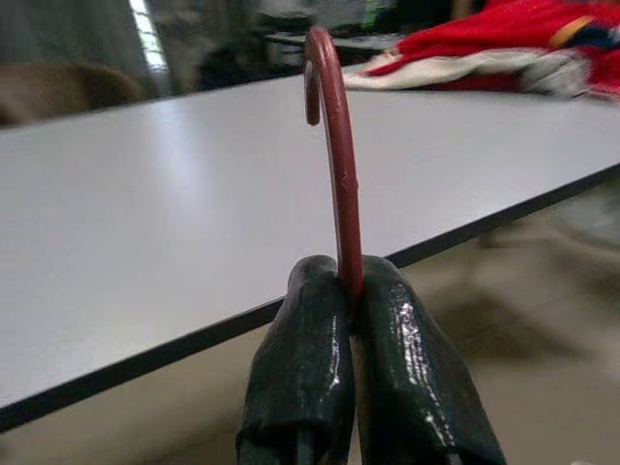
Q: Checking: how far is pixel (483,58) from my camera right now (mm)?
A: About 642 millimeters.
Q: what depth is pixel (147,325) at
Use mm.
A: Approximately 238 millimeters.
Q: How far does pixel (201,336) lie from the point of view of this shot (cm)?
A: About 23.6 centimeters from the camera.
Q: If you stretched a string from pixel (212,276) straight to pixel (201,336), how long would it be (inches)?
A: Close to 2.0 inches.
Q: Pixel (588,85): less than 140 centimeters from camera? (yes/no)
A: yes
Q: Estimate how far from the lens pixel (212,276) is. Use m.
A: It's about 0.274 meters away.
